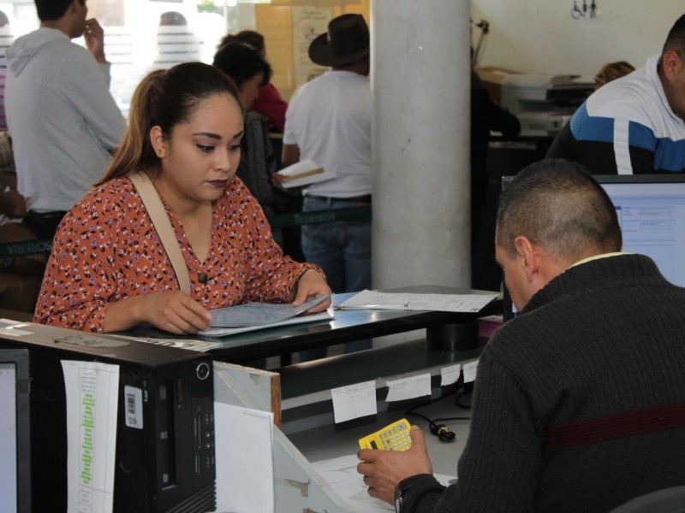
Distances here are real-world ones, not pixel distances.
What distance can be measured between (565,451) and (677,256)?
1.21 metres

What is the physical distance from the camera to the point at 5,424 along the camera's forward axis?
4.86 ft

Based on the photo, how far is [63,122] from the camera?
3.97 meters

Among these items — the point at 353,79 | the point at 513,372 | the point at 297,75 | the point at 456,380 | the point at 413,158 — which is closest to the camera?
the point at 513,372

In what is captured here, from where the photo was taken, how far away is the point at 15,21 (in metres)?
5.53

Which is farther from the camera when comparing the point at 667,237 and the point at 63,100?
the point at 63,100

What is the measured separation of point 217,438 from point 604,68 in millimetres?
4208

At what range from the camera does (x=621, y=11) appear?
253 inches

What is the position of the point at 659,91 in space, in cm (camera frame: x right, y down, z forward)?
(90, -47, 292)

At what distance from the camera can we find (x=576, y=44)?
6805mm

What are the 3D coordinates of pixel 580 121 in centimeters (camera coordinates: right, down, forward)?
(69, -39, 298)

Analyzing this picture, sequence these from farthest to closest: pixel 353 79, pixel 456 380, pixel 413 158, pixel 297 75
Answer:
pixel 297 75 → pixel 353 79 → pixel 413 158 → pixel 456 380

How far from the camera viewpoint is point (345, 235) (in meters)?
4.58

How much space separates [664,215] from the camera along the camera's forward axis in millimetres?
2518

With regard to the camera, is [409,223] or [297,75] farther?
[297,75]

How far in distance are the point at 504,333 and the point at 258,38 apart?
449 cm

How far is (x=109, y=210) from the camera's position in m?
2.33

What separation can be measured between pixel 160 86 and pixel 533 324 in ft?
4.34

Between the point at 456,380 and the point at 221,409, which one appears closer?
the point at 221,409

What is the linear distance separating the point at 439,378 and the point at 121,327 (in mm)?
743

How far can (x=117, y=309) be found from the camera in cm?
221

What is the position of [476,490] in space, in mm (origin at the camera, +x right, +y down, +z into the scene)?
(195, 341, 1501)

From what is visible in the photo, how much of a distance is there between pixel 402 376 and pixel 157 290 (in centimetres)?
60
